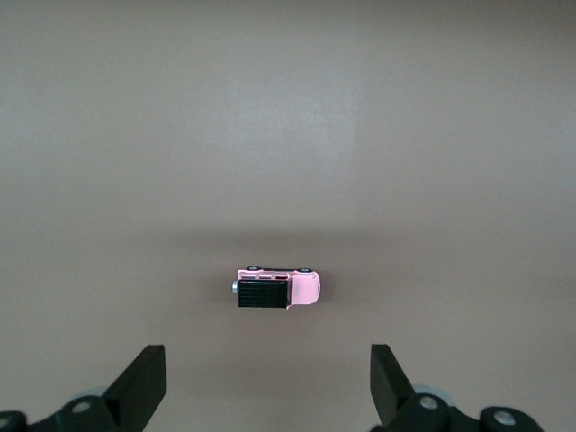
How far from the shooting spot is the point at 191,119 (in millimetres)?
514

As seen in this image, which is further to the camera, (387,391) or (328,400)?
(328,400)

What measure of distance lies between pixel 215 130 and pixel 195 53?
0.369 ft

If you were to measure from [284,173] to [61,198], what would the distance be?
1.129 feet

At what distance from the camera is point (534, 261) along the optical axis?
54.9 centimetres

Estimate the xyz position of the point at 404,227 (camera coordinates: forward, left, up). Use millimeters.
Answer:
(540, -176, -11)

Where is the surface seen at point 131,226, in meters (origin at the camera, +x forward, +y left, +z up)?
(0.537, 0.246, -0.010)

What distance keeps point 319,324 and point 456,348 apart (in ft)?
0.75

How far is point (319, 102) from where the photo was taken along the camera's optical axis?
51.2 centimetres

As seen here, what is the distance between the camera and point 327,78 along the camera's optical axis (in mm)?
507

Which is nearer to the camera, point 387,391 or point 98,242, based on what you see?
point 387,391

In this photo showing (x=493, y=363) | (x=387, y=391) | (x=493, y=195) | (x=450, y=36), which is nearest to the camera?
(x=387, y=391)

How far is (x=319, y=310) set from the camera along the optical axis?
559 mm

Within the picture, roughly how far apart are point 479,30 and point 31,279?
777 mm

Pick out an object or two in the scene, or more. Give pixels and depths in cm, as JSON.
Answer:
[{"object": "toy", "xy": [277, 289], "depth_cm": 49.9}]

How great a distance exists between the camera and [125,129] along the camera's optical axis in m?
0.52

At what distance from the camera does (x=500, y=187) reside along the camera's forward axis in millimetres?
532

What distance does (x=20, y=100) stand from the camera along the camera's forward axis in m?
0.51
